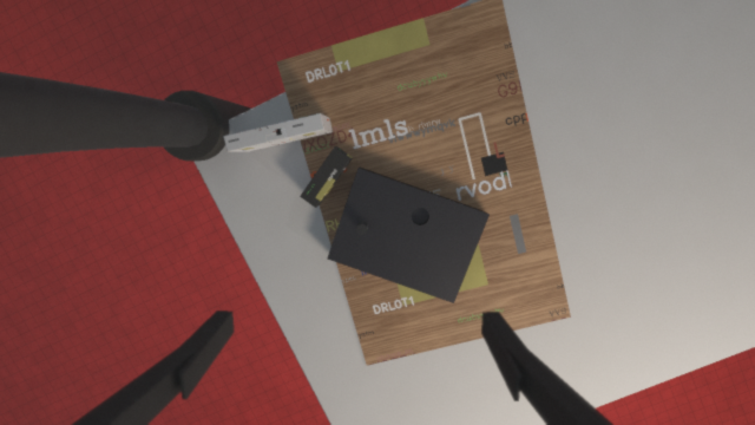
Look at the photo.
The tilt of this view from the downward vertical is 9°.
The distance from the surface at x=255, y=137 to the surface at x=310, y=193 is 10 cm.
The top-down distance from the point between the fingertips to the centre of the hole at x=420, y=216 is 5 cm.
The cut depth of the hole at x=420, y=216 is 1 cm.
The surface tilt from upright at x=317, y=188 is 89°.
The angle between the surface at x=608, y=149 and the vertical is 90°.
